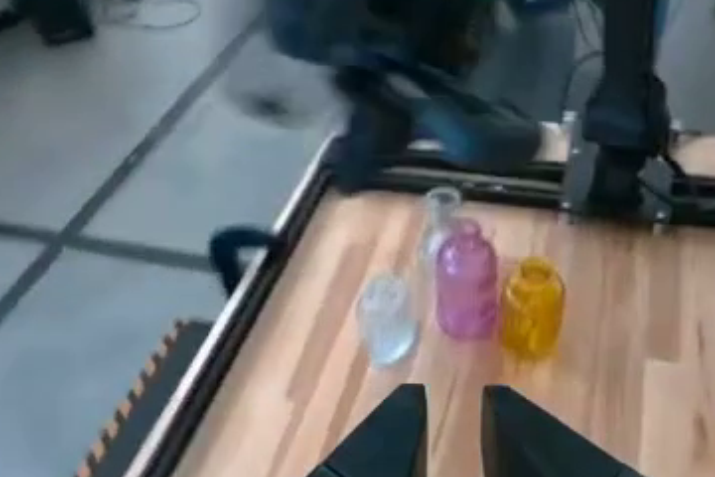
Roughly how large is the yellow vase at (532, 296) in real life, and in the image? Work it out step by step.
True size ~ 10.1 cm
Edge pixels: (527, 358), (536, 259)
Size in the image = sqrt((536 - 527)**2 + (358 - 259)**2) = 99 px
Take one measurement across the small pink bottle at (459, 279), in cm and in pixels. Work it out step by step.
True size ~ 5.8 cm
Edge pixels: (435, 279), (495, 279)
Size in the image = 495 - 435 = 60 px
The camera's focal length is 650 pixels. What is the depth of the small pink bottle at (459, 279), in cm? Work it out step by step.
Depth = focal length * true size / size in the image = 650 * 5.8 / 60 = 62.8 cm
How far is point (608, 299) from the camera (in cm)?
69.0
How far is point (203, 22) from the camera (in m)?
3.360
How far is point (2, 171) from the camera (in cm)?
256.4
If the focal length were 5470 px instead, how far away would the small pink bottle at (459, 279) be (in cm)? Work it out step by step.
Depth = focal length * true size / size in the image = 5470 * 5.8 / 60 = 528.8 cm
